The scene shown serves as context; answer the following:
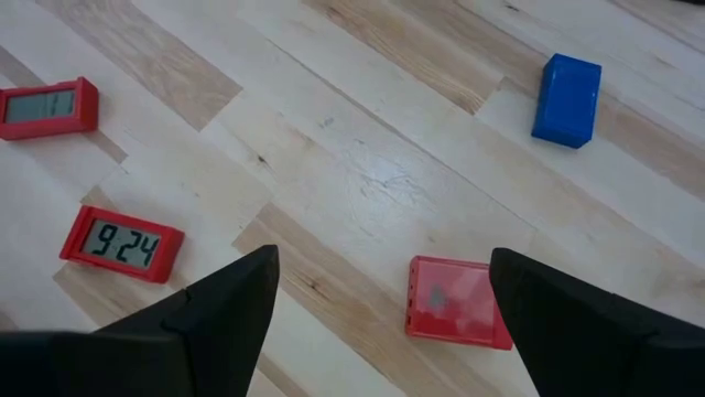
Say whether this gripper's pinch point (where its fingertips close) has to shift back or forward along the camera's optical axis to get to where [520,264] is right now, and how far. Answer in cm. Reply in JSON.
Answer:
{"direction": "back", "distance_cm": 1.8}

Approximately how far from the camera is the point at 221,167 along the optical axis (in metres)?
0.249

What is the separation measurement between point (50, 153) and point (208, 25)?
14.9 cm

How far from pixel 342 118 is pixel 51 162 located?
207 millimetres

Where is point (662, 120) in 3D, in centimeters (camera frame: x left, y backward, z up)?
(-22.7, -26.1, 5.8)

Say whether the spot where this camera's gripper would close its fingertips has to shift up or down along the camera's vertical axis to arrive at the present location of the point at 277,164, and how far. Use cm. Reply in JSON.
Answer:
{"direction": "up", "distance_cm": 4.3}

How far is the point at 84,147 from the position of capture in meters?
0.253

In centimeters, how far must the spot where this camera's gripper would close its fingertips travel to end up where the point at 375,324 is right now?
12.5

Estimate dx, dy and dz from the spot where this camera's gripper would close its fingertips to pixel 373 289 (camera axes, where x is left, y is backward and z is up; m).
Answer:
(-0.002, -0.117, -0.038)

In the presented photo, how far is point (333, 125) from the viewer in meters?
0.258

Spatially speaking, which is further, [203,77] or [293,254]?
[203,77]

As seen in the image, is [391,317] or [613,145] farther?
[613,145]

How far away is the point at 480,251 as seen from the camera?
233mm

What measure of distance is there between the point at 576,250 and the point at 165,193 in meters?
0.277

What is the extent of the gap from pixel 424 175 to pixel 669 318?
18.7 cm

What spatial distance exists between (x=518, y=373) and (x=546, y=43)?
242 millimetres

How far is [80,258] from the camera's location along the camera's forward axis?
21.8 cm

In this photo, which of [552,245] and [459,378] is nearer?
[459,378]

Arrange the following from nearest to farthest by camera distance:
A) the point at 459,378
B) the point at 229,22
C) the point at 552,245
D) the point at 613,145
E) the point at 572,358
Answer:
the point at 572,358
the point at 459,378
the point at 552,245
the point at 613,145
the point at 229,22

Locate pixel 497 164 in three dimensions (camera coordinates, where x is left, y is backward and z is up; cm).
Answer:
(-10.1, -25.0, 2.5)

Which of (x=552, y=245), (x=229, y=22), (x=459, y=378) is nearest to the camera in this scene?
(x=459, y=378)

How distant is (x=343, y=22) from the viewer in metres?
0.283

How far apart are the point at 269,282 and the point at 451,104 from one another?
0.701 ft

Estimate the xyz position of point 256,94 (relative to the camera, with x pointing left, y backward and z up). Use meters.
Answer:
(0.072, -0.265, 0.079)

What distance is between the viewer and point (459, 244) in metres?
0.234

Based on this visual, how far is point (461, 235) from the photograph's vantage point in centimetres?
23.6

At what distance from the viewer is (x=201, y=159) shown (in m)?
0.250
